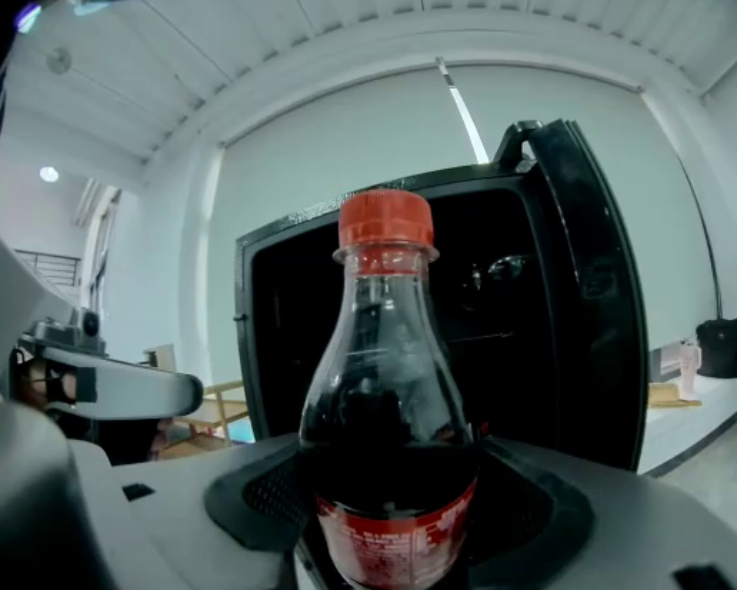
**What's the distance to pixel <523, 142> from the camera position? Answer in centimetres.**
15.3 cm.

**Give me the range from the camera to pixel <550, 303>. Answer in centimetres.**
14.6 cm.

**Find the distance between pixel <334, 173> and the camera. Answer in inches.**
45.2 in.

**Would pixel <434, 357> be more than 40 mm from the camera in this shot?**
Yes.

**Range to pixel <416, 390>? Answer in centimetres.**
7.7 cm.

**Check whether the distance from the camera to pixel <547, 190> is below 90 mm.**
No.

